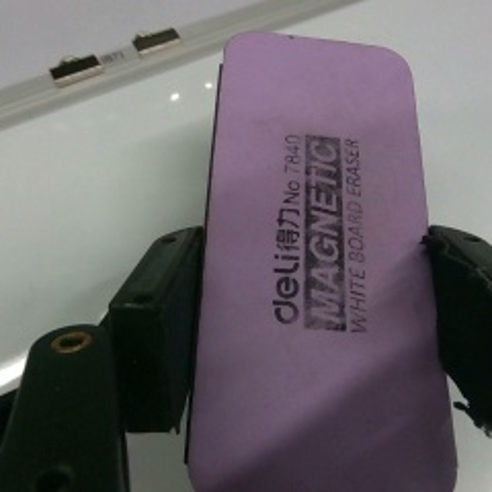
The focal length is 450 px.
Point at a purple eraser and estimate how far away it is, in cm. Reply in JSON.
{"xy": [322, 404], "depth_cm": 7.7}
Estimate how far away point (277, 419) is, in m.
0.075
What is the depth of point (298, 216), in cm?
9.0
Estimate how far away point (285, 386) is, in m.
0.078
